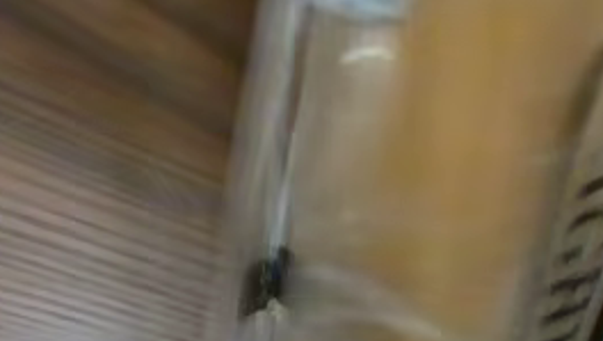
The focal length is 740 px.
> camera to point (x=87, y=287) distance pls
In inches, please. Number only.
4.8
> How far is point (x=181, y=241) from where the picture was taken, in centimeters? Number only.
12.1
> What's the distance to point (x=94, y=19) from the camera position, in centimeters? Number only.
10.1
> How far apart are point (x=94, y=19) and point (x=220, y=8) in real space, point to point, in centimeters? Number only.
1.6
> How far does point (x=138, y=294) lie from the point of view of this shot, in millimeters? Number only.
124
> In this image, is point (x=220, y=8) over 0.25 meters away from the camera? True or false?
False
